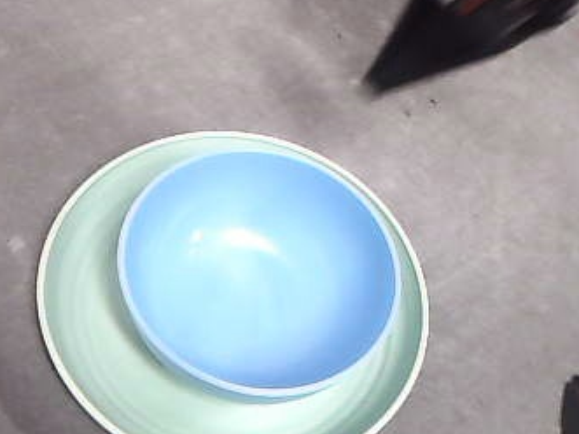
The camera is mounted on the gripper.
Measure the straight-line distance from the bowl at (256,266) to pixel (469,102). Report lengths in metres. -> Approx. 0.214 metres.
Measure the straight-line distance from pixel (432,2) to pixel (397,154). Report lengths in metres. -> Approx. 0.133 metres.
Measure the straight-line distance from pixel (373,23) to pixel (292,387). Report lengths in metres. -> Approx. 0.321 metres.
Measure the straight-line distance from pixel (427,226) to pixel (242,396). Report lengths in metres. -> Approx. 0.181 metres.
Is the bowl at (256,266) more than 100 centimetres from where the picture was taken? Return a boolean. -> False
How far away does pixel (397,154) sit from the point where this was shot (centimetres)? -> Approx. 51.1 centimetres.
